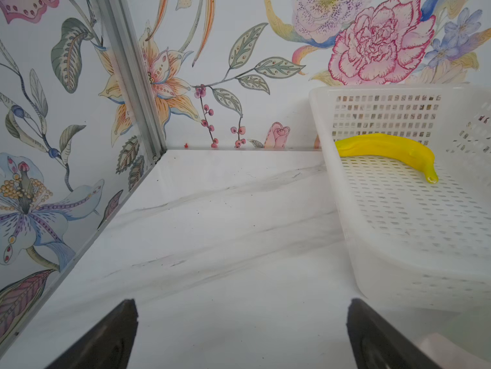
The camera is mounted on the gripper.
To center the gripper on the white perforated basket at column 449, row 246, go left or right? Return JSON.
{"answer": "right"}

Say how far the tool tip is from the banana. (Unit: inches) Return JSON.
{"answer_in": 15.1}

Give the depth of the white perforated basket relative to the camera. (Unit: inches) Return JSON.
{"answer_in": 9.4}

